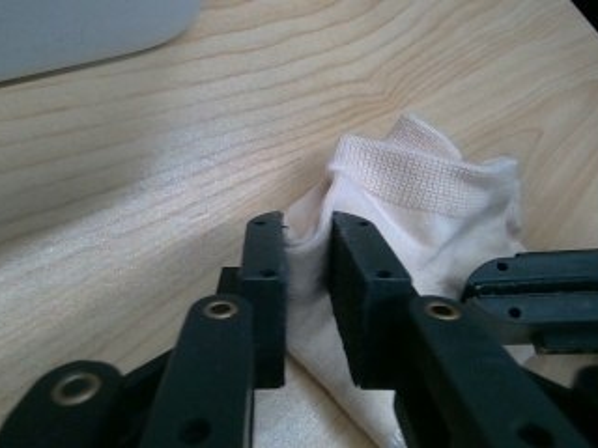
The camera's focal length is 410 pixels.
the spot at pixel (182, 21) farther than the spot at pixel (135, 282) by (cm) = 2.6
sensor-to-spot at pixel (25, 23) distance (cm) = 8.4
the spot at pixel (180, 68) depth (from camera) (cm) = 13.1
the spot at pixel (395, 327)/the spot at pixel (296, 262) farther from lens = spot at pixel (296, 262)
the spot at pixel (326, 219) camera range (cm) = 10.0
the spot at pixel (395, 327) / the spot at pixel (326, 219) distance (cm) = 3.5
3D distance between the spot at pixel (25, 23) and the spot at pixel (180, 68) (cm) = 5.2
